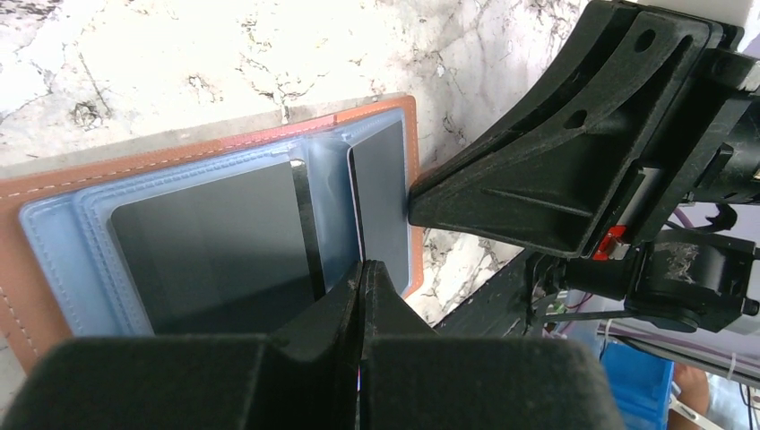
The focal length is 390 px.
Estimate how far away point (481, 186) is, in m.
0.169
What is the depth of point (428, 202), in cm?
17.3
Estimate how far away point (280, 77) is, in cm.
13.2
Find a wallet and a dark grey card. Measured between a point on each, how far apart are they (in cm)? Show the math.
Wallet: pixel (188, 239), depth ≈ 11.5 cm
Dark grey card: pixel (212, 242), depth ≈ 12.1 cm
Gap across the image ≈ 0.5 cm
Depth gap = 12.1 - 11.5 = 0.6 cm
Total distance = sqrt(gap across the image^2 + depth gap^2) = sqrt(0.5^2 + 0.6^2) = 0.8 cm
